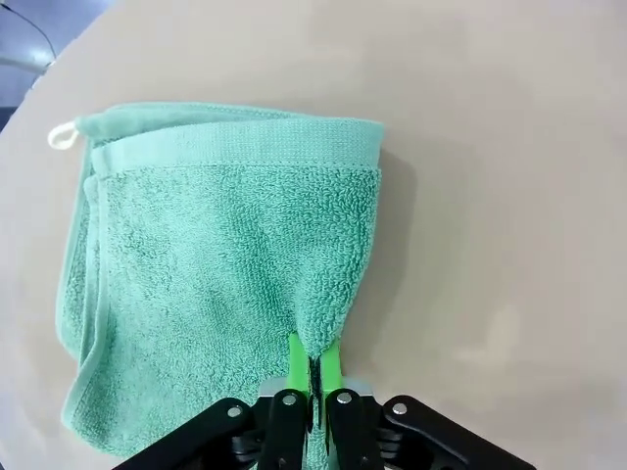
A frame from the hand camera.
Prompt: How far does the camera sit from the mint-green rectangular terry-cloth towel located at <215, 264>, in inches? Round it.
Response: 5 inches

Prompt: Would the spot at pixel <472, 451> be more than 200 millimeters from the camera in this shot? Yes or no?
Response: no

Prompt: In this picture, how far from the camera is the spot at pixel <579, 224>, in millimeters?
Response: 128 millimeters

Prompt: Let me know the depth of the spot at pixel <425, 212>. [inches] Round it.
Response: 6 inches

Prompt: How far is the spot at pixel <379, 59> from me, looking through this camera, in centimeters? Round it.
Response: 14 centimeters

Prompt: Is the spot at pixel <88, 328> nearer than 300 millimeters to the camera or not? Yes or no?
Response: yes

